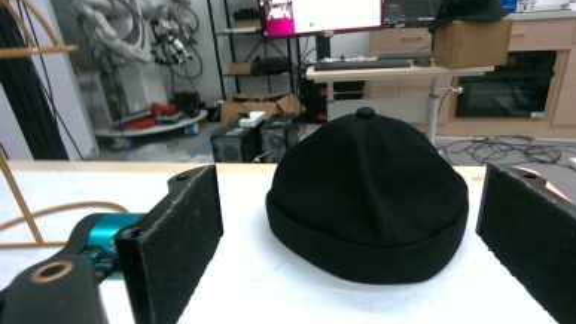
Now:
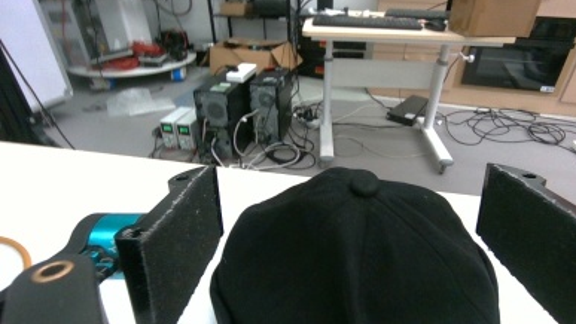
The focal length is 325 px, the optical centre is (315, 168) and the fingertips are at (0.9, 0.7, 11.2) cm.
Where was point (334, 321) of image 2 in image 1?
[353, 191]
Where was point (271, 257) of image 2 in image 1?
[307, 170]
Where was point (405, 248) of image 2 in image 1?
[394, 144]
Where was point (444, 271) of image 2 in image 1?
[421, 159]
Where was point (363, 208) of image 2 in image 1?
[366, 123]
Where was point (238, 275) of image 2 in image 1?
[284, 189]
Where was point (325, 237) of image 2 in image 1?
[342, 141]
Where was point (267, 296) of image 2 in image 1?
[306, 192]
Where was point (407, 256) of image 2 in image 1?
[396, 148]
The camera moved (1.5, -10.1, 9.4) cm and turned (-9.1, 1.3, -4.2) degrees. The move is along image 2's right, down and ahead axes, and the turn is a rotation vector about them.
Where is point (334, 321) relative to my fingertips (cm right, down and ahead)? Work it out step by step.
Same point in image 1: (353, 191)
Lens distortion: small
With the camera's turn undone = (353, 191) rotated by (9.1, -1.3, 4.2) degrees = (346, 142)
Parallax in y = 142 − 321 = -179 px
Pixels from centre = 142 − 168 = -26 px
Depth = (focal length × move down − pixels from centre × move ahead) ÷ parallax = (325 × (-10.1) − (-26) × 9.4) ÷ (-179) = (-3282.5 − (-244.4)) ÷ (-179) = -3038.1 ÷ (-179) = 17.0 cm
Right of the camera = (x − centre x) × depth ÷ focal length = (334 − 315) × 17.0 ÷ 325 = 1.0 cm
Down from the camera = (y − centre y) × depth ÷ focal length = (321 − 168) × 17.0 ÷ 325 = 8.0 cm
Offset = (right, down, depth) − fingertips = (1.0, 8.0, 17.0) − (0.9, 0.7, 11.2) = (0.1, 7.3, 5.8) cm
Between the fingers? no
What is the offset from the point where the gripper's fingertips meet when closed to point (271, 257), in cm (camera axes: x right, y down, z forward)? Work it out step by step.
Same point in image 1: (307, 170)
Lens distortion: small
With the camera's turn undone = (307, 170) rotated by (9.1, -1.3, 4.2) degrees = (301, 117)
Parallax in y = 117 − 257 = -140 px
Pixels from centre = 117 − 168 = -51 px
Depth = (focal length × move down − pixels from centre × move ahead) ÷ parallax = (325 × (-10.1) − (-51) × 9.4) ÷ (-140) = (-3282.5 − (-479.4)) ÷ (-140) = -2803.1 ÷ (-140) = 20.0 cm
Right of the camera = (x − centre x) × depth ÷ focal length = (271 − 315) × 20.0 ÷ 325 = -2.7 cm
Down from the camera = (y − centre y) × depth ÷ focal length = (257 − 168) × 20.0 ÷ 325 = 5.5 cm
Offset = (right, down, depth) − fingertips = (-2.7, 5.5, 20.0) − (0.9, 0.7, 11.2) = (-3.6, 4.8, 8.8) cm
Between the fingers? no
